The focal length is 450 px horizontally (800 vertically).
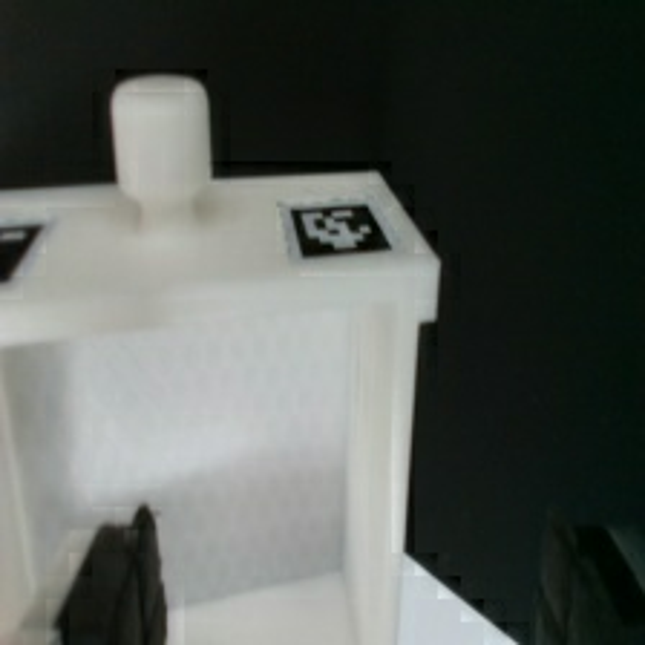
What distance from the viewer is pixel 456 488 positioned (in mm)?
166

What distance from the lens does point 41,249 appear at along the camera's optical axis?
9.2 centimetres

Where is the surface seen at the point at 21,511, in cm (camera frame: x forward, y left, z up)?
(13.0, 8.7, -3.1)

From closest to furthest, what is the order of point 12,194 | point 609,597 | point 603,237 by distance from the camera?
point 609,597, point 12,194, point 603,237

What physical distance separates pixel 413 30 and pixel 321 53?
2.6cm

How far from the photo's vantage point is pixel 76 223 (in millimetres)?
100

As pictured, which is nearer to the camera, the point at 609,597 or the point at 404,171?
the point at 609,597

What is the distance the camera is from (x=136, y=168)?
0.300ft

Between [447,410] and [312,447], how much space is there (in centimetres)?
4.8

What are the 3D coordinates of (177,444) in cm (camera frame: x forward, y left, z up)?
(13.7, 4.5, -2.2)

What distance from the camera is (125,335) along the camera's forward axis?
0.412ft

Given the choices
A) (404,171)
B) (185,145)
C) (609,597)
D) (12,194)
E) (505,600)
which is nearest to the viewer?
(609,597)

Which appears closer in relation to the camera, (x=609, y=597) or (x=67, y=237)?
(x=609, y=597)

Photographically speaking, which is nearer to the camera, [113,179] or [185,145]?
[185,145]

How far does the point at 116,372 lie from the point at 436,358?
98 mm

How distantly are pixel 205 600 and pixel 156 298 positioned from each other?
88mm

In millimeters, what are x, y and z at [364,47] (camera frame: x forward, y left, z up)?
(123, -10, 41)

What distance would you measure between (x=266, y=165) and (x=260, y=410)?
42mm

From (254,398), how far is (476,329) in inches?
2.91

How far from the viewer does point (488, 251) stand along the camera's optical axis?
0.15m

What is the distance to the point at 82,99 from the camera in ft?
0.37

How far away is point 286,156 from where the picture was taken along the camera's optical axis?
0.411ft

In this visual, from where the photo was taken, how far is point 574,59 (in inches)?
5.38
